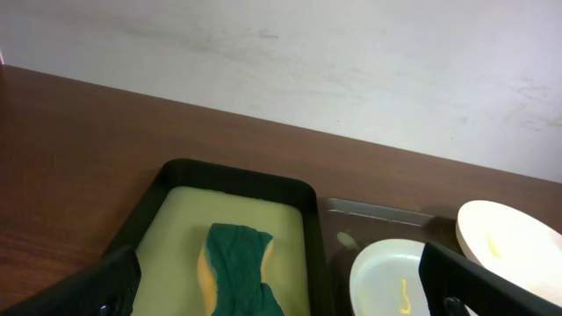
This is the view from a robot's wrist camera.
[INFO] the spot at (37, 110) depth from viewpoint: 46.0 cm.
[INFO] how much farther the grey-blue plate located at (391, 281) is than the spot at (251, 270): 5.9 cm.
[INFO] the grey-blue plate located at (391, 281)–the spot at (157, 221) distance: 26.6 cm.
[INFO] camera distance difference the spot at (528, 137) vs the spot at (314, 303): 37.6 cm.
[INFO] the spot at (380, 142)/the spot at (332, 170) closer to camera: The spot at (332, 170).
